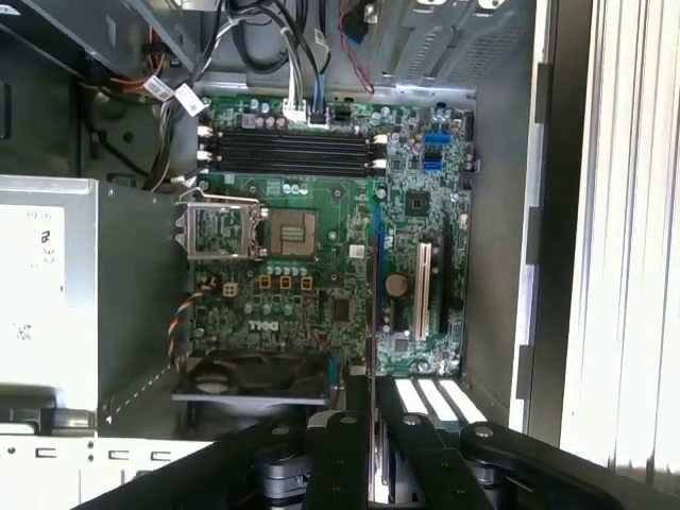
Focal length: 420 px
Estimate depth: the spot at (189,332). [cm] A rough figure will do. Roughly 38 cm
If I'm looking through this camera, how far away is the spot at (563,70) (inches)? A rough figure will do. Roughly 9 in
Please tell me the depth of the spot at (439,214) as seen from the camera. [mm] Roughly 377 mm
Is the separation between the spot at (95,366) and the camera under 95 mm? No
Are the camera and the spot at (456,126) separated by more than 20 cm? Yes
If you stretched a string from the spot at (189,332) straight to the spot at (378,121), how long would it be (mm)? Roughly 251 mm
